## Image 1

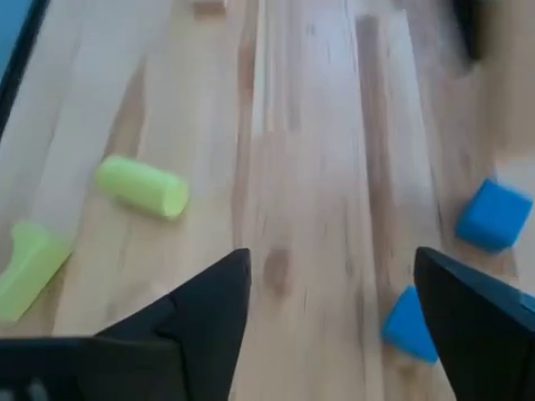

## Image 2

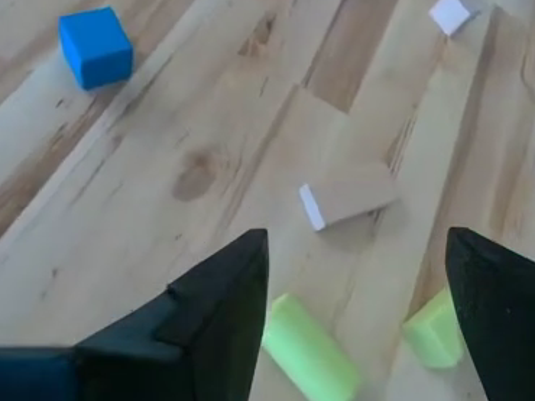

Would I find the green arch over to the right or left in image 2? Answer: right
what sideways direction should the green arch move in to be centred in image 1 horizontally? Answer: right
